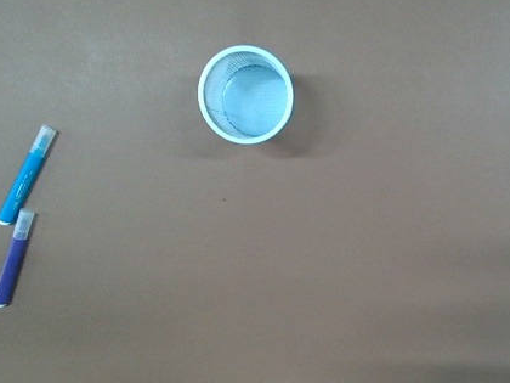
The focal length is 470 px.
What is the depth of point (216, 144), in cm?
55.2
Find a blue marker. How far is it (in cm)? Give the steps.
Location: (28, 170)
Edges: (2, 224), (50, 128)
Span in the image = sqrt((50 - 2)^2 + (224 - 128)^2) = 107 px
Actual span: about 13.2 cm
Depth = focal length * actual span / span in the image = 470 * 13.2 / 107 = 58.0 cm
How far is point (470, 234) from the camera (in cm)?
58.0
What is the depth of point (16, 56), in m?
0.527
